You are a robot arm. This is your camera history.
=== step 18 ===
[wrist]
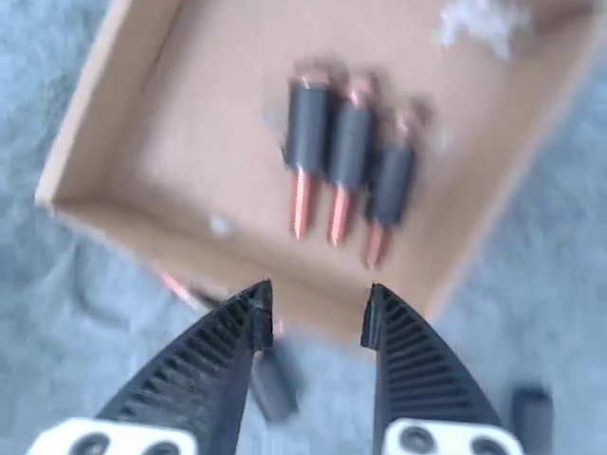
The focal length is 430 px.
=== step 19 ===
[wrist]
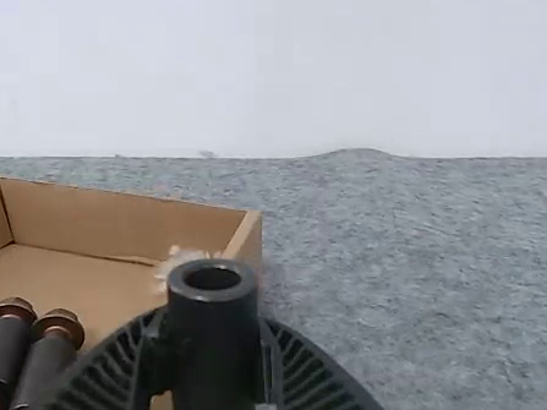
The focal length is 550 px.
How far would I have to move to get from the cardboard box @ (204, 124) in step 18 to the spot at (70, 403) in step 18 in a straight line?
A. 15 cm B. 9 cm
A. 15 cm

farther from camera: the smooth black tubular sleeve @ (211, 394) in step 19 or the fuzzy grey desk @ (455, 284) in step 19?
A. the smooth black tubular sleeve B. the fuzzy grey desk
B. the fuzzy grey desk

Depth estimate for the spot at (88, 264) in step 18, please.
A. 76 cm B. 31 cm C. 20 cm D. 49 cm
C. 20 cm

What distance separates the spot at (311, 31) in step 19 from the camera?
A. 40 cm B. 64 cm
A. 40 cm

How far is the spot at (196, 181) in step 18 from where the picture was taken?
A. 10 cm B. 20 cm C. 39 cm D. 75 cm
B. 20 cm

